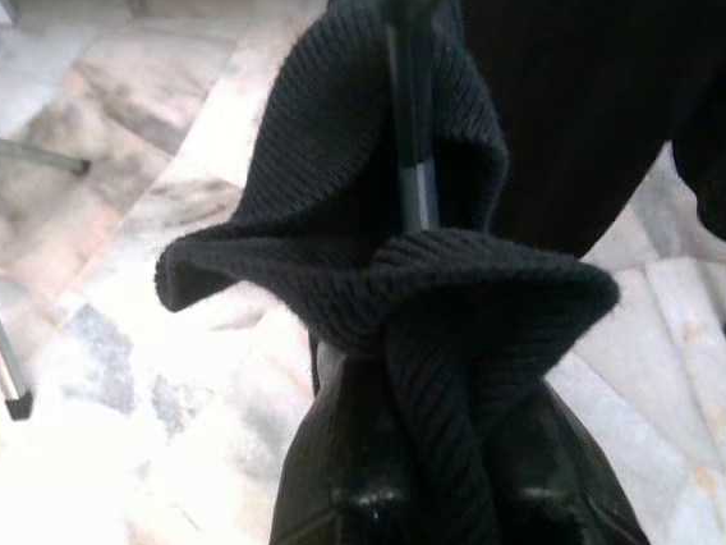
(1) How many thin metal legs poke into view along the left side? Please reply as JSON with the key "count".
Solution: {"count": 2}
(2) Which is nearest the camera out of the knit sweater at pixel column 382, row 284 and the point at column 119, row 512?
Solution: knit sweater at pixel column 382, row 284
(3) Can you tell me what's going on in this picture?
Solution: A dark ribbed knit fabric hangs draped around a dark rod with a grey section, above a pale, marble-patterned floor.
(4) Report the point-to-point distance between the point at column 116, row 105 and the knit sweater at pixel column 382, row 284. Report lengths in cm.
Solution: 113.9
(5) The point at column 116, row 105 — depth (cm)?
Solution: 103.5
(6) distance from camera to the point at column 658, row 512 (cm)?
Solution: 68.9
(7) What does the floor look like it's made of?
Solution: It looks like it's made of polished stone, probably marble.
